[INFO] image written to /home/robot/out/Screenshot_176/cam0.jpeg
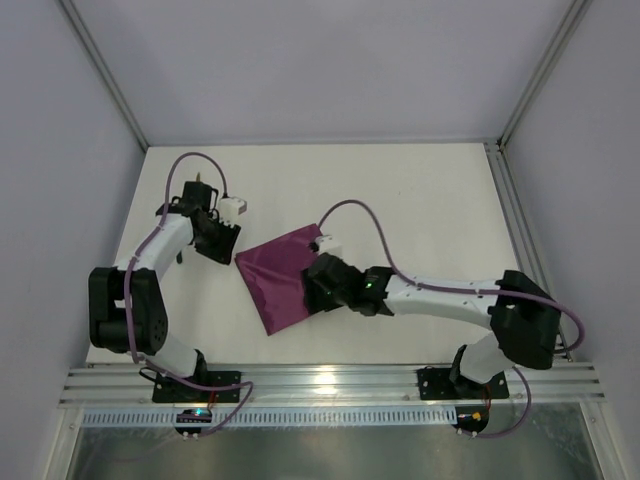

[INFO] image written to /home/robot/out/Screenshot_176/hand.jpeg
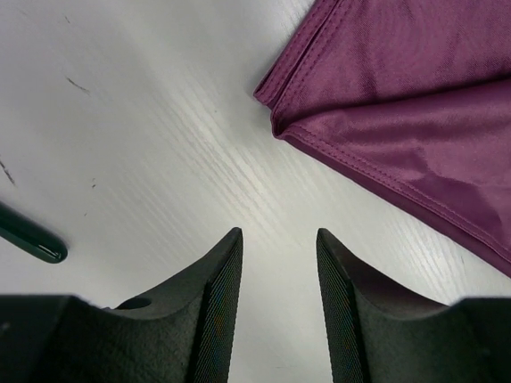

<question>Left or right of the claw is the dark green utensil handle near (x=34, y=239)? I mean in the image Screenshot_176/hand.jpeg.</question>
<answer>left</answer>
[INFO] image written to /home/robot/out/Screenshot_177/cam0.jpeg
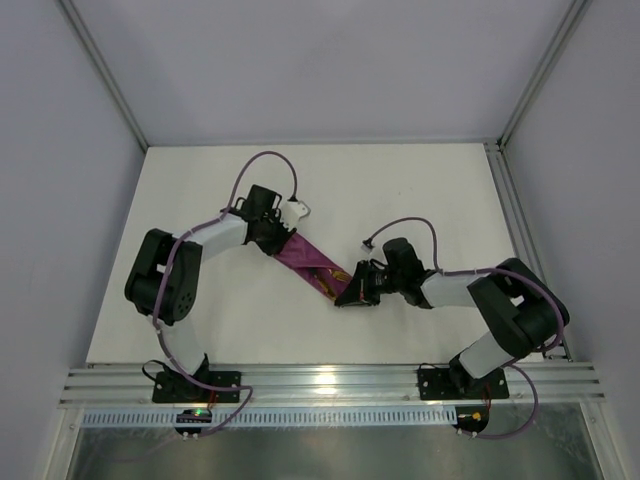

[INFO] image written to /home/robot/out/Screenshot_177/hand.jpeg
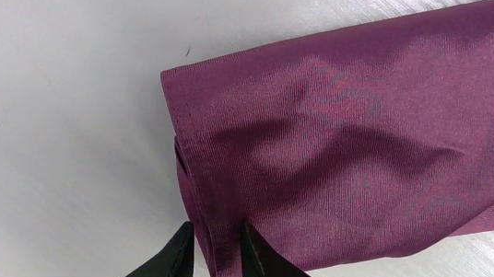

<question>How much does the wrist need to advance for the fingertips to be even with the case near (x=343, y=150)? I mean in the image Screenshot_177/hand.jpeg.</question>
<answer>0.014 meters</answer>
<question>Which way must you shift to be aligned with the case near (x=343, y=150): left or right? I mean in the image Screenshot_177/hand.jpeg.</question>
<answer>right</answer>
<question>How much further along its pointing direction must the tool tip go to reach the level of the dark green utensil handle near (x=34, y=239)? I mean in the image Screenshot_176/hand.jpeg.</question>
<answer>0.027 meters</answer>
